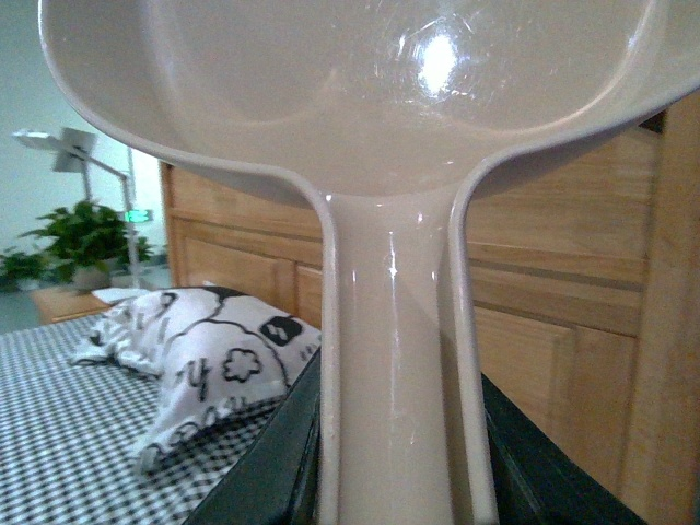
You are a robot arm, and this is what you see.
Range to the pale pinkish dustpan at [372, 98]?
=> I'd estimate 16.4cm.
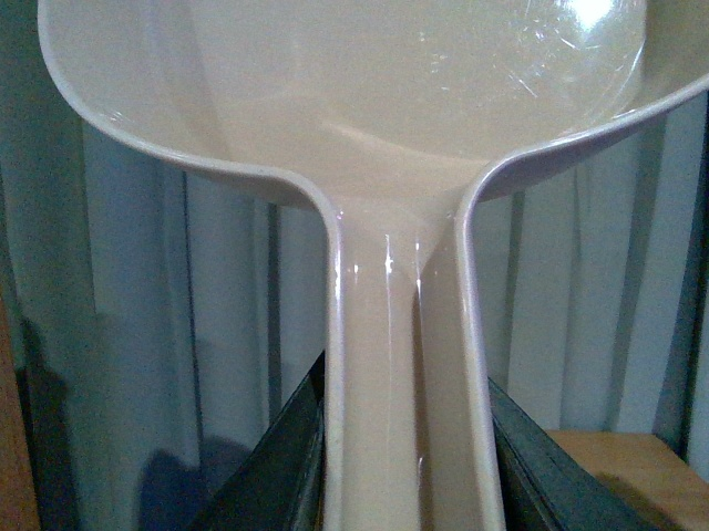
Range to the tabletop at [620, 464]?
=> I'd estimate 66.7cm.
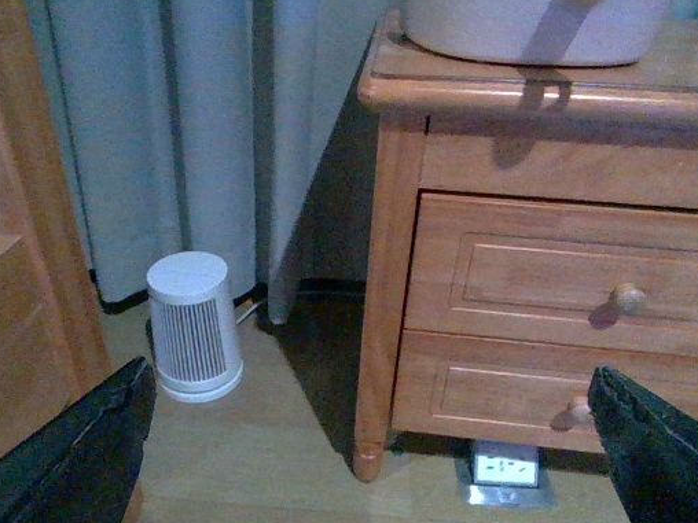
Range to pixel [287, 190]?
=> I'd estimate 78.3cm.
